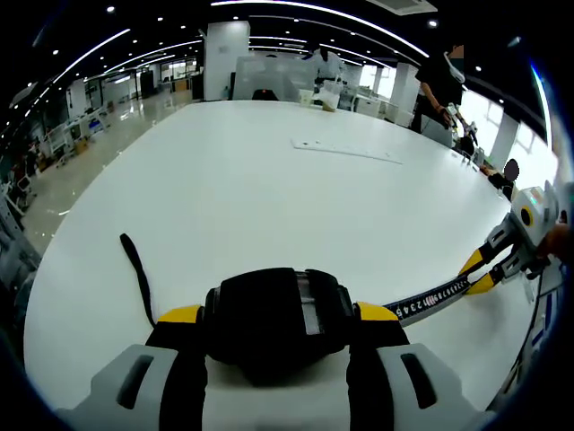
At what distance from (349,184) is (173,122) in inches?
24.29

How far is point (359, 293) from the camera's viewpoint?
0.17 m

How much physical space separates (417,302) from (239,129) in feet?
1.71

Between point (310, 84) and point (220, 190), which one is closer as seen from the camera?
point (220, 190)

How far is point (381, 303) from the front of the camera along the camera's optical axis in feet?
0.52

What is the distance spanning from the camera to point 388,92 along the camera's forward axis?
434.5 centimetres

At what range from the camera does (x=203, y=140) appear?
0.40 m

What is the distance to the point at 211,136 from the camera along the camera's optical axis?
42.0 cm

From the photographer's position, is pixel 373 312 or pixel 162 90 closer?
pixel 373 312

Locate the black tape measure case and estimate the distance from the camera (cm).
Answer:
(269, 301), 7.6 cm

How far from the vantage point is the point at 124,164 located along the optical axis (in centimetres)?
31.2

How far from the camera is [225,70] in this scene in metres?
3.92

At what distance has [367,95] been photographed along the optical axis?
4.03 m

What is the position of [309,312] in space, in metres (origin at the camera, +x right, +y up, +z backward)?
(0.012, -0.041, -0.075)

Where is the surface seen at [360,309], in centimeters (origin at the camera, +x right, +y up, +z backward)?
(4.2, -4.9, -8.8)

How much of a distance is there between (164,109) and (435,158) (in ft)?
16.75

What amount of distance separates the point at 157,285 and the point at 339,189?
28.1 cm

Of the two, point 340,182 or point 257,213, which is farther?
point 340,182
